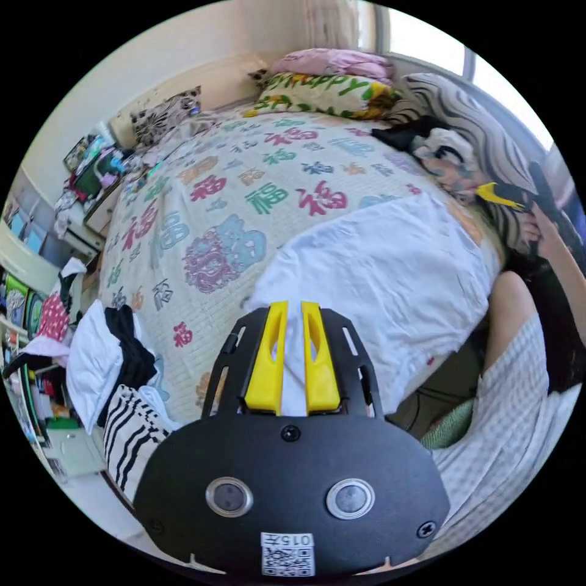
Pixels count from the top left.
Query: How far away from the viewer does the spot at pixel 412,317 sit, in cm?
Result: 31.1
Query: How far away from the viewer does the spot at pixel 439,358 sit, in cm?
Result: 30.1
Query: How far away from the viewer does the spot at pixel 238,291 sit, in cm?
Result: 36.2
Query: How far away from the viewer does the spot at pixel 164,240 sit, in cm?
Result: 42.4
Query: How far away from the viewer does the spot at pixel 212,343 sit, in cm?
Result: 33.1
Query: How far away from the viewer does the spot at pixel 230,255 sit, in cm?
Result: 39.1
